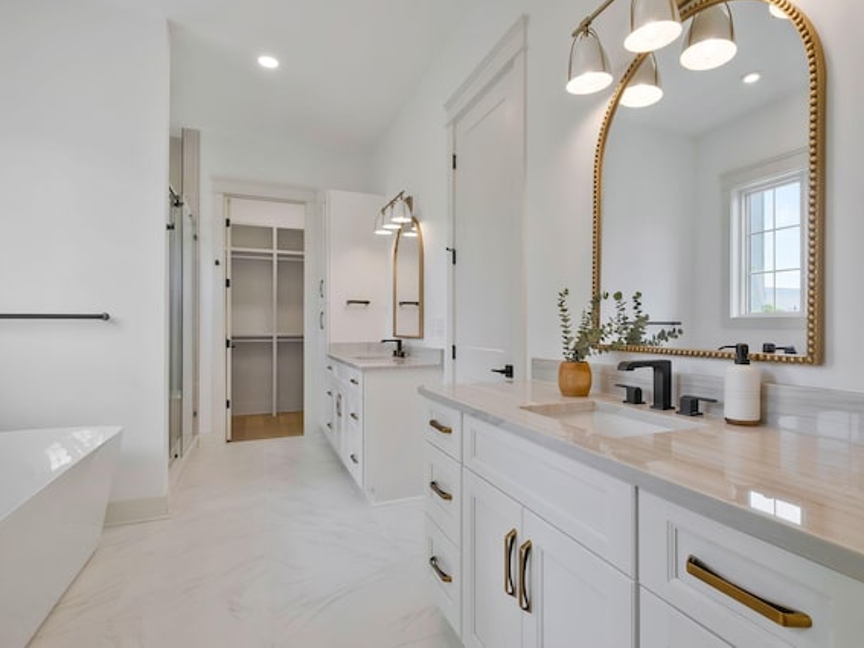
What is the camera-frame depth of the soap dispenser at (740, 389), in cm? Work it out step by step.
Opposite edges: (743, 342), (742, 425)
Physical span parallel to the image plane ≈ 19.3 cm
Apparent span = √((743 − 742)² + (425 − 342)²) = 83 px
Focal length ≈ 460 px
Depth = focal length × physical span ÷ apparent span = 460 × 19.3 ÷ 83 = 107.0 cm
